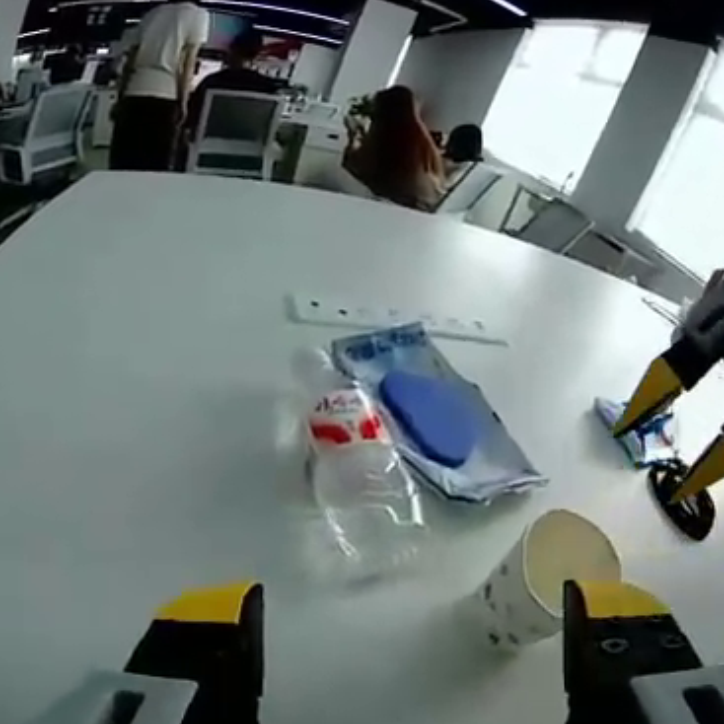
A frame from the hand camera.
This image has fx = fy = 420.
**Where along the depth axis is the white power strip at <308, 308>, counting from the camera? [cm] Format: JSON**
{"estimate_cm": 45.1}

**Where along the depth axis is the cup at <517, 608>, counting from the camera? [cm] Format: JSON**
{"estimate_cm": 19.3}

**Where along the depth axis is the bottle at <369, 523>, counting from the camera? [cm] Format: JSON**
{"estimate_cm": 23.6}

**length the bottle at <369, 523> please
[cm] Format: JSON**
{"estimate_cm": 13.6}

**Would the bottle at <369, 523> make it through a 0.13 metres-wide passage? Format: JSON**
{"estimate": true}

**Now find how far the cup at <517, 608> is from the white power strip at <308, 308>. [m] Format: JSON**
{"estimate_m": 0.377}

